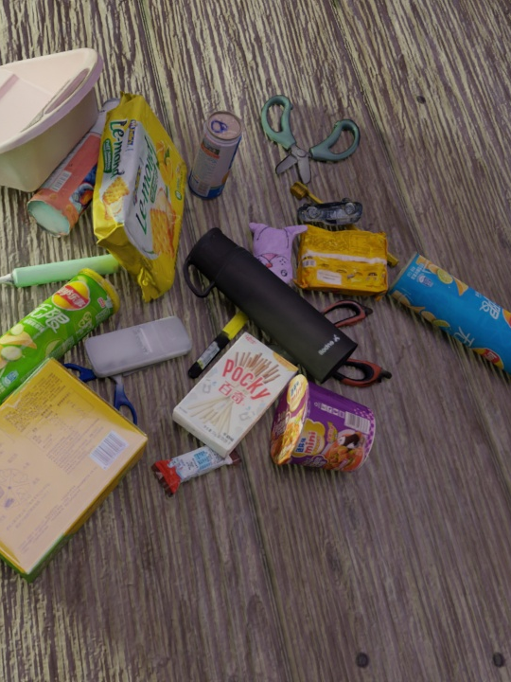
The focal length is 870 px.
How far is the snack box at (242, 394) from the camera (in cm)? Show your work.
Opposite edges: (271, 348), (195, 437)
Physical size across the line of sight ≈ 14.5 cm
Size in pixels = √((271 - 195)² + (437 - 348)²) = 117 px
Depth = focal length · physical size / size in pixels = 870 · 14.5 / 117 = 107.8 cm
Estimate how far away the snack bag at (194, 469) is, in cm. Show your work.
Opposite edges: (165, 491), (235, 455)
Physical size across the line of sight ≈ 9.6 cm
Size in pixels = √((235 - 165)² + (491 - 455)²) = 79 px
Depth = focal length · physical size / size in pixels = 870 · 9.6 / 79 = 105.7 cm
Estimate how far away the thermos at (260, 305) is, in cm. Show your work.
Opposite edges: (190, 250), (342, 366)
Physical size across the line of sight ≈ 24.9 cm
Size in pixels = √((342 - 190)² + (366 - 250)²) = 191 px
Depth = focal length · physical size / size in pixels = 870 · 24.9 / 191 = 113.4 cm
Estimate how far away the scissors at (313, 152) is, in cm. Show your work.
Opposite edges: (260, 113), (357, 148)
Physical size across the line of sight ≈ 15.7 cm
Size in pixels = √((357 - 260)² + (148 - 113)²) = 103 px
Depth = focal length · physical size / size in pixels = 870 · 15.7 / 103 = 132.6 cm
